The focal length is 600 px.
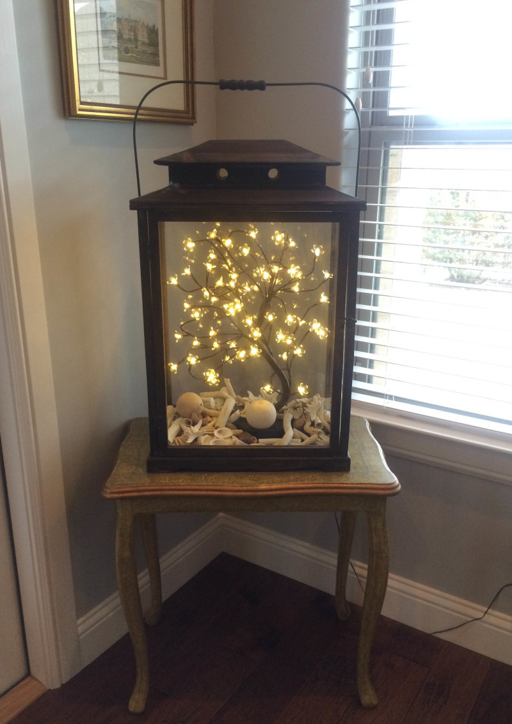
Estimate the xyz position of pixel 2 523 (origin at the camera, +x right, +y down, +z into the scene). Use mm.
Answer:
(-633, 404, 1507)

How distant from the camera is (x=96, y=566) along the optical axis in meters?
1.68

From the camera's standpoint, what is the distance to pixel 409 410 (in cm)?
175

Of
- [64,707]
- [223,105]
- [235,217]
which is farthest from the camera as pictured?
[223,105]

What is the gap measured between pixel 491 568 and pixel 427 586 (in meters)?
0.21

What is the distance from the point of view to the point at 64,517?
1.53 m

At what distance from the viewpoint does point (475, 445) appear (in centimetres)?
161

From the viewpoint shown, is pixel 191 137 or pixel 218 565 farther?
pixel 218 565

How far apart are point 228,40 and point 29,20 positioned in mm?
684

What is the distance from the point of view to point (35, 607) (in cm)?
156

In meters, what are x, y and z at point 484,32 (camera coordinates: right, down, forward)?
(0.55, -0.79, 1.45)

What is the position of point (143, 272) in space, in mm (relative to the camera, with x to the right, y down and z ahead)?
(-241, -193, 1292)

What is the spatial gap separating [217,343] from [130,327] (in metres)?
0.37

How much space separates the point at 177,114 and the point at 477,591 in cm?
158

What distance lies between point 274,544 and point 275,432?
79 cm

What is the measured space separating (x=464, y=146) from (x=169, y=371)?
95 centimetres

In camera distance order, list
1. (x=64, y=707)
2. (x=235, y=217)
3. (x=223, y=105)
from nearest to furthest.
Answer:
(x=235, y=217) → (x=64, y=707) → (x=223, y=105)

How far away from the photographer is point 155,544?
1.77 metres

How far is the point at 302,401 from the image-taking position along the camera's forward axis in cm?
142

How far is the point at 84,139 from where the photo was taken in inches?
55.9

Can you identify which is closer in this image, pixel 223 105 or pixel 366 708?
pixel 366 708

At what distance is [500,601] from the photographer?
1688mm

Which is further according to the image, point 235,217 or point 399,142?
point 399,142
